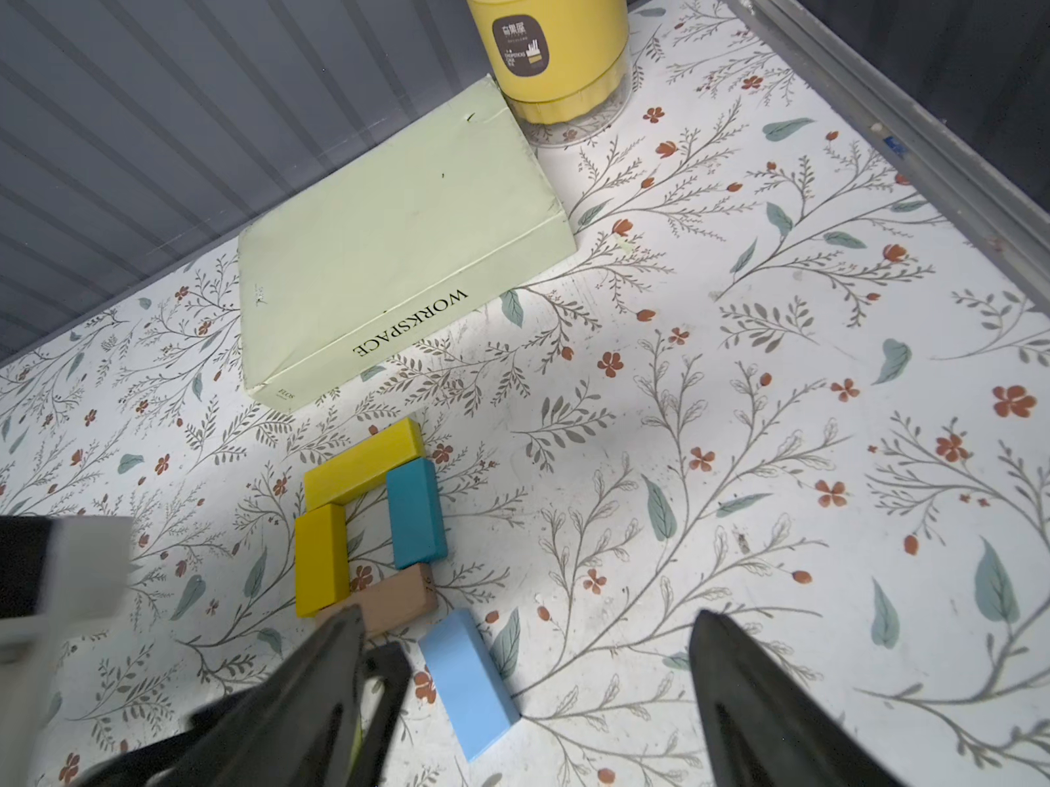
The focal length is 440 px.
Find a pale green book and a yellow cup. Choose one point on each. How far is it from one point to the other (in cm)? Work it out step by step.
Pale green book: at (399, 231), depth ≈ 34.9 cm
Yellow cup: at (549, 54), depth ≈ 31.7 cm
Offset in the image plane ≈ 16.0 cm
Depth offset = 34.9 − 31.7 = 3.2 cm
Straight-line distance = √(offset in the image plane² + depth offset²) = √(16.0² + 3.2²) = 16.3 cm
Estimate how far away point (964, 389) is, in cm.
22.5
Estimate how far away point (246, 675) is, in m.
0.290
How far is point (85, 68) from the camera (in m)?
0.395
